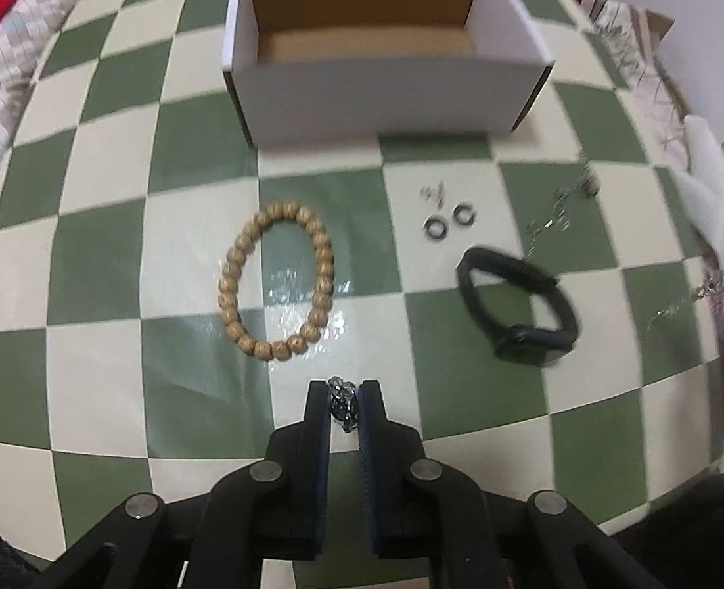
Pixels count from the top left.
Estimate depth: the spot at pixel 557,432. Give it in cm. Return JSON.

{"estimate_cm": 20.5}

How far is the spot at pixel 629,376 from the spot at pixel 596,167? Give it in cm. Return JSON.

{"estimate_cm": 14.9}

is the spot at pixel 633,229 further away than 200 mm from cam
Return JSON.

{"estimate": true}

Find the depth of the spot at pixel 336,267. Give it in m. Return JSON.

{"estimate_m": 0.221}

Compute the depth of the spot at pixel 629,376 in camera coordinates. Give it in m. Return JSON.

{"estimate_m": 0.214}

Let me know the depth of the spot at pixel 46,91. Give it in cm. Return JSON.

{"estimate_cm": 24.7}

